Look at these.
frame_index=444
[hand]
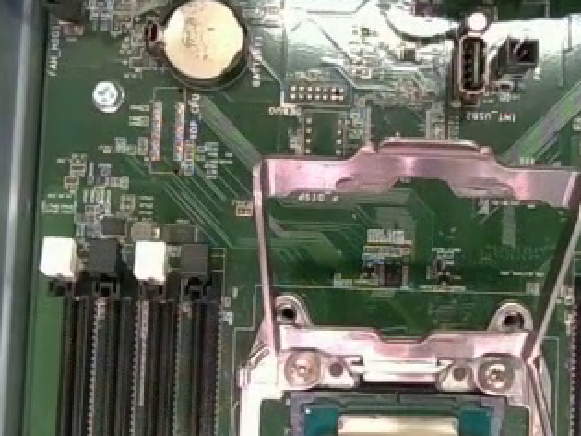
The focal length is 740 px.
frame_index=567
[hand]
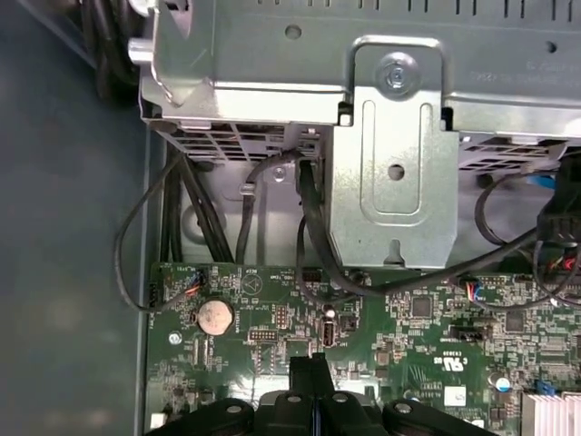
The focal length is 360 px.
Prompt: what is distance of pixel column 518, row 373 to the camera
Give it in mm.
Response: About 217mm.

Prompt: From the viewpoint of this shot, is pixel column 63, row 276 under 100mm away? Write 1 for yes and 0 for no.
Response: 0

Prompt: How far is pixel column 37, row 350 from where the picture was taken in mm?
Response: About 117mm.

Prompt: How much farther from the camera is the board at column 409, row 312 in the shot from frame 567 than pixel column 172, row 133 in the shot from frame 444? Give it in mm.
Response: 30mm.

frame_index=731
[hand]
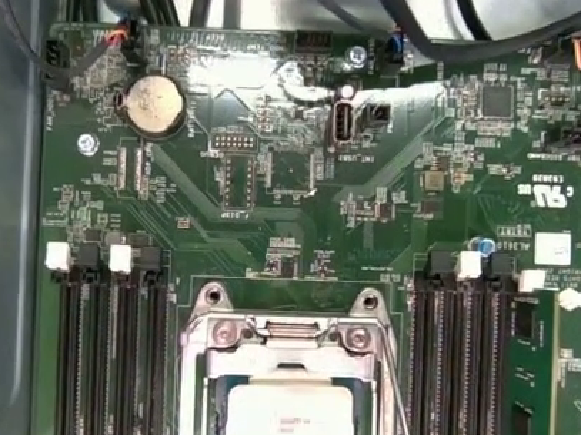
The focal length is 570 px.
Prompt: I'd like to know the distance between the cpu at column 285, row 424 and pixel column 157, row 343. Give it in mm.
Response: About 52mm.

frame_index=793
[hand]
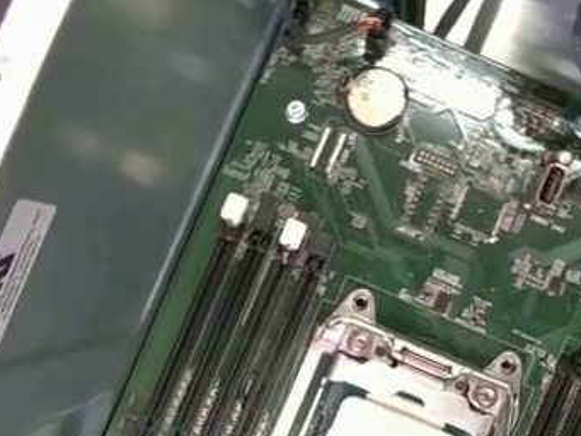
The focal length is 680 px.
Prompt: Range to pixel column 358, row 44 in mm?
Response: About 240mm.

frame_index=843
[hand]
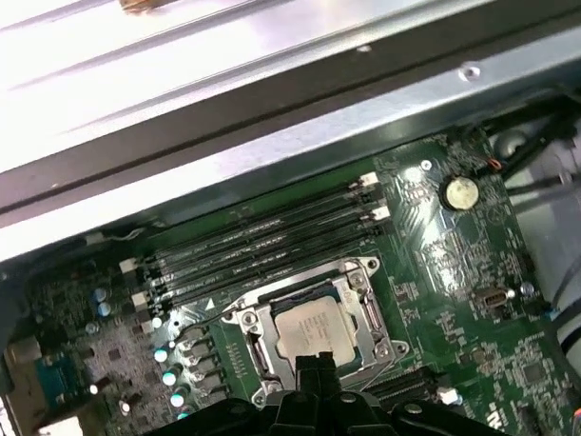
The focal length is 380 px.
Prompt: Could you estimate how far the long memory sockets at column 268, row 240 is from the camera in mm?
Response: About 231mm.

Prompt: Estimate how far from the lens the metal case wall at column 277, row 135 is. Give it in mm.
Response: About 84mm.

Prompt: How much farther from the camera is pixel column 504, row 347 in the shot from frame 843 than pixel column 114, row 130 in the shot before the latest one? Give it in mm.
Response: 84mm.

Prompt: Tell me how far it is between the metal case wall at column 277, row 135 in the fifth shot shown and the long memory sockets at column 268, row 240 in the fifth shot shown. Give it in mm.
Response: About 151mm.

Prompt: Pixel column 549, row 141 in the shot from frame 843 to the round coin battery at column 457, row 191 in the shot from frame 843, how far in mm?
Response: About 75mm.

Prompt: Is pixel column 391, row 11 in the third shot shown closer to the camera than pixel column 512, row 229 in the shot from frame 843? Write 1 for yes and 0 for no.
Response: 1

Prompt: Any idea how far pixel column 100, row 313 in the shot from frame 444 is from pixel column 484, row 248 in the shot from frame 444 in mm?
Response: About 94mm.

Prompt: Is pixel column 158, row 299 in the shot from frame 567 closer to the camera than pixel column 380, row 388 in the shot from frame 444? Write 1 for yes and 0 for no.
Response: 0

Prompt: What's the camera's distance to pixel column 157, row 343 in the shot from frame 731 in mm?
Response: About 193mm.

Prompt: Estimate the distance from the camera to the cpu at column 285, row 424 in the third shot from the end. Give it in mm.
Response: About 188mm.

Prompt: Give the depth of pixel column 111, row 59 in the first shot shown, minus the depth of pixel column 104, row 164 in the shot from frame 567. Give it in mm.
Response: 31mm.

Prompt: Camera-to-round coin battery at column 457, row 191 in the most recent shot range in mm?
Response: About 228mm.

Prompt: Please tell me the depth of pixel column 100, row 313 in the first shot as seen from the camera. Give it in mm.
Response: About 180mm.

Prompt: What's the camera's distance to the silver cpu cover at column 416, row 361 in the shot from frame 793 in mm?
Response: About 222mm.

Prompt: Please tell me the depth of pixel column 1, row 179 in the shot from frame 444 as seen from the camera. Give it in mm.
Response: About 176mm.

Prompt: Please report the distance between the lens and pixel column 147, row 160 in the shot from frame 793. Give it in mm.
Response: About 176mm.

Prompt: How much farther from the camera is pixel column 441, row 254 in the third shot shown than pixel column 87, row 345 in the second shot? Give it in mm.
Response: 41mm.

